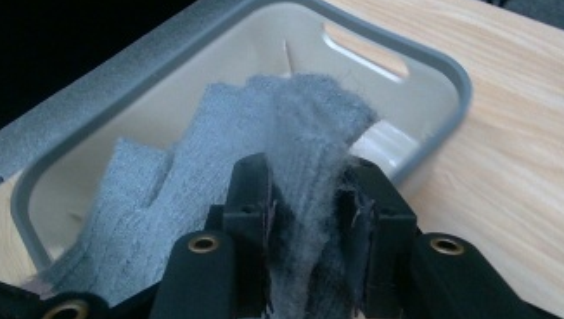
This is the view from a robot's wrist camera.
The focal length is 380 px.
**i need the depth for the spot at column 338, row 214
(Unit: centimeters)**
9.3 centimeters

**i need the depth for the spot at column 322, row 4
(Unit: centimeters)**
29.2 centimeters

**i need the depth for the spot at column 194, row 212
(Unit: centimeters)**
12.0 centimeters

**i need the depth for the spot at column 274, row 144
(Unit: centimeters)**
11.3 centimeters

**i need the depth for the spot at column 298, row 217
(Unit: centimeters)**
9.0 centimeters

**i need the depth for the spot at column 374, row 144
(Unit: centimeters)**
31.3 centimeters

